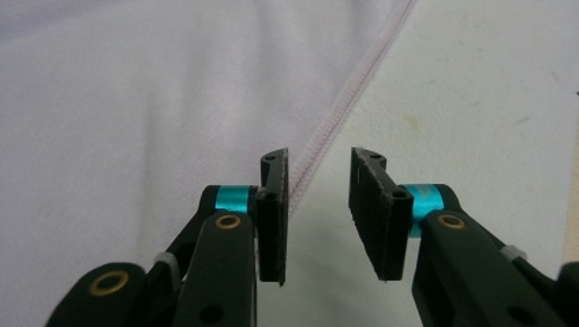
Prompt: For my depth test, please say which of the spot at pixel (92,222) and the spot at pixel (557,269) is the farther object. Use a full sentence.
Response: Out of the spot at pixel (92,222) and the spot at pixel (557,269), the one further from the camera is the spot at pixel (92,222).

Prompt: distance the spot at pixel (134,229) and the spot at pixel (92,222)
Roughly is fine. Use a full sentence.
Response: Between the spot at pixel (134,229) and the spot at pixel (92,222), the distance is 2cm.

Prompt: depth from camera for the spot at pixel (114,162)
Roughly is fine. Use a full sentence.
Response: The z-distance from the camera to the spot at pixel (114,162) is 16cm.

Prompt: Check whether the spot at pixel (134,229) lies at a greater depth than the spot at pixel (160,275).
Response: yes

Prompt: Is the spot at pixel (66,112) out past 13cm from the camera?
Response: yes

Prompt: Calculate the distance from the spot at pixel (194,120) to the spot at pixel (66,112). Roughly is fine. Use a full sentence.
Response: The distance separating the spot at pixel (194,120) and the spot at pixel (66,112) is roughly 9cm.

Prompt: the depth at the spot at pixel (194,120)? Roughly is fine. Use a full sentence.
Response: The z-distance from the camera to the spot at pixel (194,120) is 17cm.

